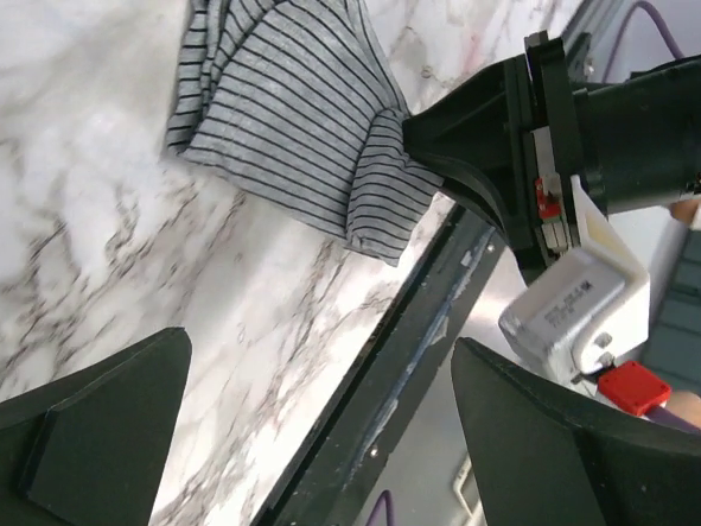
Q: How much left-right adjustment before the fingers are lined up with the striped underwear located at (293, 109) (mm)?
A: 12 mm to the left
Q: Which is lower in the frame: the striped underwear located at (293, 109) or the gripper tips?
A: the gripper tips
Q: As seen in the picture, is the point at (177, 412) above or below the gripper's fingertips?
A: below
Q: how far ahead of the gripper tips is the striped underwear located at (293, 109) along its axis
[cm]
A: 12.6 cm
